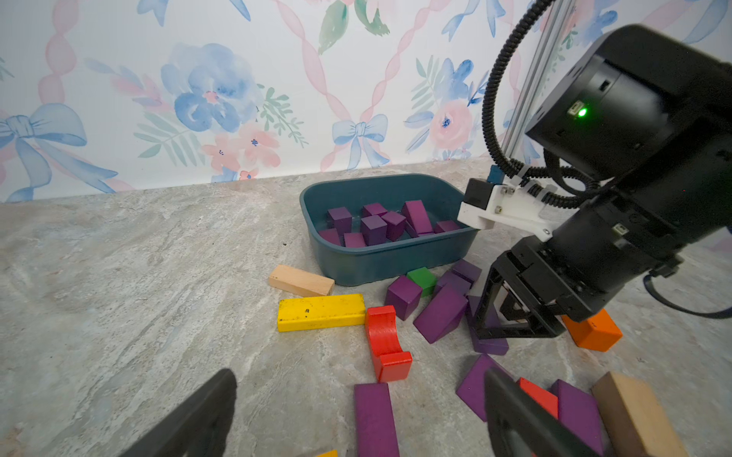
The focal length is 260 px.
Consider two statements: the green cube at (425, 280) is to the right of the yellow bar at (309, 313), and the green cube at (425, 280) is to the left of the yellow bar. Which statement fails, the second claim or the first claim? the second claim
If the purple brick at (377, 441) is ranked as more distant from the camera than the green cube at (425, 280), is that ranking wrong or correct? wrong
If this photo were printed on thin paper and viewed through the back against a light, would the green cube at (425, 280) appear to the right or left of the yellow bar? left
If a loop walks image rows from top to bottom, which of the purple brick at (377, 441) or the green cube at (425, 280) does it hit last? the purple brick
